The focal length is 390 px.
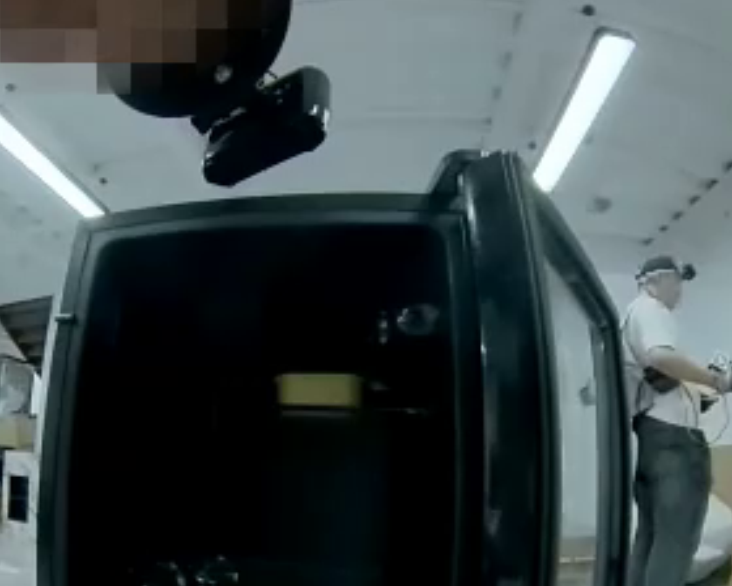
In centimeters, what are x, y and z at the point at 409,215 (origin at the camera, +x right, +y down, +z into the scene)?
(3.7, -6.6, 35.1)

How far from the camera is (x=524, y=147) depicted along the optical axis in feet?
8.997

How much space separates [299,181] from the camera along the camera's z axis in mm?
3083

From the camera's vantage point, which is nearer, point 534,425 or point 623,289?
point 534,425

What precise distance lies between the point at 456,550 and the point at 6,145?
2.805 meters

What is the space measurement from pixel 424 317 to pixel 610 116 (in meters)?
2.870

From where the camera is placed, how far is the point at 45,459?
9.81 inches

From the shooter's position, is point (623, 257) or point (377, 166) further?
point (623, 257)

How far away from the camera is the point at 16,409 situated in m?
3.543

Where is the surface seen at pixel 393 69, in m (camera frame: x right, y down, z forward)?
(0.175, -1.264, 2.262)

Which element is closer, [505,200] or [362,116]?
[505,200]

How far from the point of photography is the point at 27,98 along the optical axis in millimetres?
1951

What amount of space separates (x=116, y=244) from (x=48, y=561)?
297mm

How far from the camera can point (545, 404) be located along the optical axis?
23.6cm

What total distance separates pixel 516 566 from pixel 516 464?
0.064m

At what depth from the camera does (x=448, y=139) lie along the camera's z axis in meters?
2.773

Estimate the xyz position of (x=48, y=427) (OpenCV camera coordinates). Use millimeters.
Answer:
(-272, 99, 261)

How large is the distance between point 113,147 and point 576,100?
278.1 centimetres

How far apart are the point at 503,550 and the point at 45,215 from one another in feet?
13.179

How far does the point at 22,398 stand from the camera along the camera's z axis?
12.098 ft

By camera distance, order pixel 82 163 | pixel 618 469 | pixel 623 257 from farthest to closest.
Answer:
pixel 623 257, pixel 82 163, pixel 618 469

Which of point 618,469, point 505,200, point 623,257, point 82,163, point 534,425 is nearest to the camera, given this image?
point 534,425

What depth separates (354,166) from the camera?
9.763 feet
